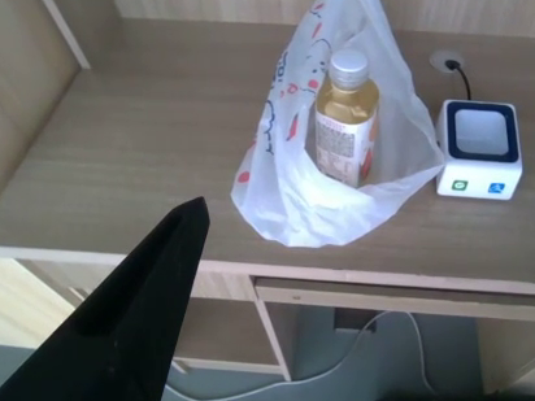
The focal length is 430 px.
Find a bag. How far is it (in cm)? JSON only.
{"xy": [308, 212], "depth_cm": 44.1}
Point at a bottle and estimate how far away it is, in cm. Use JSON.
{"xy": [348, 95], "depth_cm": 42.7}
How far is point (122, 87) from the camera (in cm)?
65.8
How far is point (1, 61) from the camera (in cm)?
55.1
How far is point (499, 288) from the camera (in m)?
0.486
